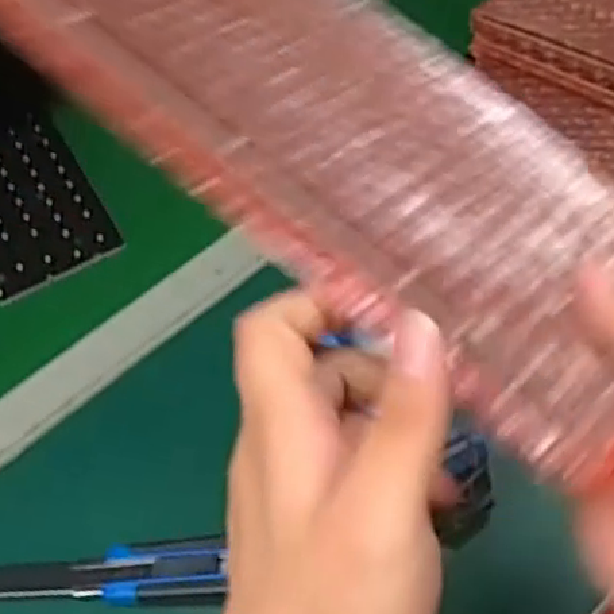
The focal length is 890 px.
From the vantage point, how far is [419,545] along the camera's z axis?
0.722 ft

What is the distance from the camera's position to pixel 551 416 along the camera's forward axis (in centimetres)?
26.4

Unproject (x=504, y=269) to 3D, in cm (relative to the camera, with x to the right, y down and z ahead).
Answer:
(6.4, -1.2, 28.6)

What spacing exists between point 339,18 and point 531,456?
0.599 feet

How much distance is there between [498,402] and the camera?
267mm

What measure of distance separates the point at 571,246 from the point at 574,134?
289 mm

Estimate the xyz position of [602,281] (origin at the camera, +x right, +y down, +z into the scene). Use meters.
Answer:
(0.099, -0.009, 0.291)

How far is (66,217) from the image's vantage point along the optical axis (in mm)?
665

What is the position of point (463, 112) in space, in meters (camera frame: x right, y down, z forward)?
(0.057, -0.071, 0.326)

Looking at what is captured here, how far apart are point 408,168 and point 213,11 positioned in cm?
9.2

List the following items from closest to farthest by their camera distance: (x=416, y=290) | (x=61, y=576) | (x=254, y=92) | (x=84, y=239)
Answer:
(x=416, y=290), (x=254, y=92), (x=61, y=576), (x=84, y=239)

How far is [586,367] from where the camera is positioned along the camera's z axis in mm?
267

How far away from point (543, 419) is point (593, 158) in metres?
0.327

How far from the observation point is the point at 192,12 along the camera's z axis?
1.071 feet

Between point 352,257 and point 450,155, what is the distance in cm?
5.8

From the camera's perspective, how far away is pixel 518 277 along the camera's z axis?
11.23 inches

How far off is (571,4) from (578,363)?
0.384 metres

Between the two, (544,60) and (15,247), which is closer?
(544,60)

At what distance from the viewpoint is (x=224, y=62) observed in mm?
316

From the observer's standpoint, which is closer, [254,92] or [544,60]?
[254,92]

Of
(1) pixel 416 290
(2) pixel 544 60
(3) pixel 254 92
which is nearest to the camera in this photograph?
(1) pixel 416 290

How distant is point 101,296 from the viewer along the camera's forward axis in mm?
696

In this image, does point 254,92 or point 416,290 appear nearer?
point 416,290
